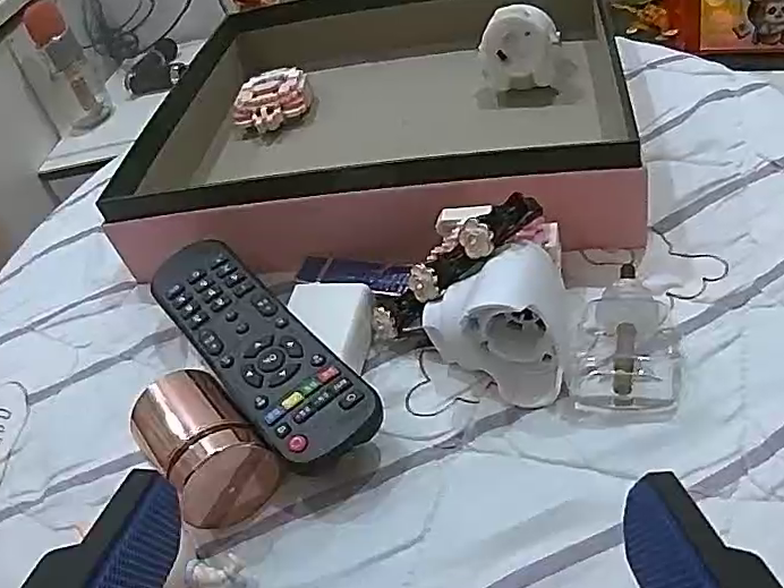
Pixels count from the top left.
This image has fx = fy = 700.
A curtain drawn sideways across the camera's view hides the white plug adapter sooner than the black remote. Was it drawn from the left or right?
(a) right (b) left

a

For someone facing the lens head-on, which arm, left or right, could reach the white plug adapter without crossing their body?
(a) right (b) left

b

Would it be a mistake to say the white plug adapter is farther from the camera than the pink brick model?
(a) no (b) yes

b

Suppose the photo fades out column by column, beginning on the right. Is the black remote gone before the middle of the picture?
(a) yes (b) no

b

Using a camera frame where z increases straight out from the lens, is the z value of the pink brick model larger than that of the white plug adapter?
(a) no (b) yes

b

